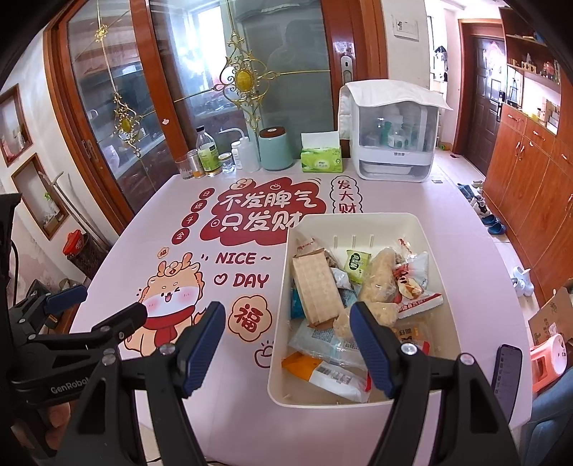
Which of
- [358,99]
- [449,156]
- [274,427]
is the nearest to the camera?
[274,427]

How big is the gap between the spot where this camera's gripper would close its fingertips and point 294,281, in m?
0.227

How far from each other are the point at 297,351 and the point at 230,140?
74.7 centimetres

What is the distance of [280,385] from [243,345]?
0.358 feet

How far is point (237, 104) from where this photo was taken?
647 mm

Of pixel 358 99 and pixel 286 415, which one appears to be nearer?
pixel 286 415

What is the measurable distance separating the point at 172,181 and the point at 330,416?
3.117ft

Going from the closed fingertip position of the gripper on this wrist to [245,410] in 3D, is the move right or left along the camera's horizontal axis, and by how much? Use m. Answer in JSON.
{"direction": "left", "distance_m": 0.063}

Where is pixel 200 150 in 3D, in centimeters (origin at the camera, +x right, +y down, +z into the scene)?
(-31.6, -35.1, 69.7)

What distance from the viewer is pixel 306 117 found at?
2.224ft

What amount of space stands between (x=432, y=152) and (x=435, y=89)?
300.3 centimetres

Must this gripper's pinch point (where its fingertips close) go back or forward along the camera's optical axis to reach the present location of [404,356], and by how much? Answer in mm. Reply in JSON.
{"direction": "back", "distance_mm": 58}

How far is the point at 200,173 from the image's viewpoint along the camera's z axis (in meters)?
0.776

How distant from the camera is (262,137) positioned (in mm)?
645

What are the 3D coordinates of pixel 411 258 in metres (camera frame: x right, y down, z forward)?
(0.208, 0.019, 0.325)

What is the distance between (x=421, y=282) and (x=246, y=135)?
746 millimetres

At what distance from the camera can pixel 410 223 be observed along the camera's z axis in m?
0.369

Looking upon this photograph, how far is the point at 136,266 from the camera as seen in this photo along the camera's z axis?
0.497 metres

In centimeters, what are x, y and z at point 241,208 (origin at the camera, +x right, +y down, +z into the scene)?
(-12.6, -10.7, 59.4)

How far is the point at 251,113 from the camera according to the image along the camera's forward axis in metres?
0.678

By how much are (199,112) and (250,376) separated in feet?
2.835

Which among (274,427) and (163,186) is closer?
(274,427)

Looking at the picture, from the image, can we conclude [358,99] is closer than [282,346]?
No

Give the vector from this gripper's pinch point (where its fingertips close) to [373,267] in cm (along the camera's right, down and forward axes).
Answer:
(13.3, -0.3, 19.3)

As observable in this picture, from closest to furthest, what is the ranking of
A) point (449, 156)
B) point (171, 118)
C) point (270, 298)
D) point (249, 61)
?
point (270, 298) < point (249, 61) < point (171, 118) < point (449, 156)

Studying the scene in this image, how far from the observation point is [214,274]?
17.47 inches

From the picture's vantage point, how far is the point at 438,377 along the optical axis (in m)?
0.061
